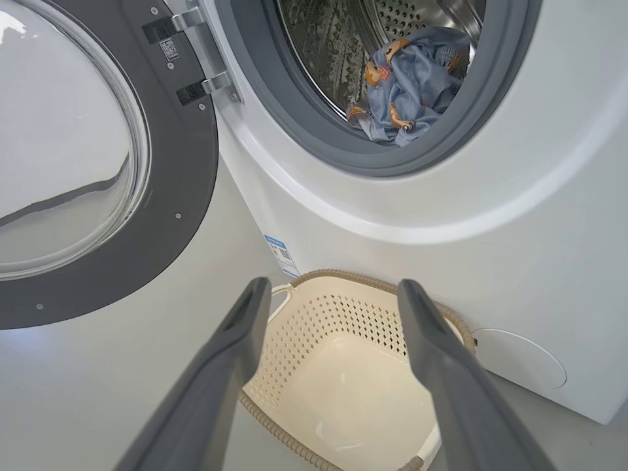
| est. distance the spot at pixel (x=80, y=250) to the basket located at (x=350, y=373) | 42.4 cm |
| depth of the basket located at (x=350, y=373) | 49.5 cm |
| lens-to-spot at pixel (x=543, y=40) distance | 17.8 cm |
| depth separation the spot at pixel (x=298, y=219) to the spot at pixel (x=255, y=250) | 31.9 cm |
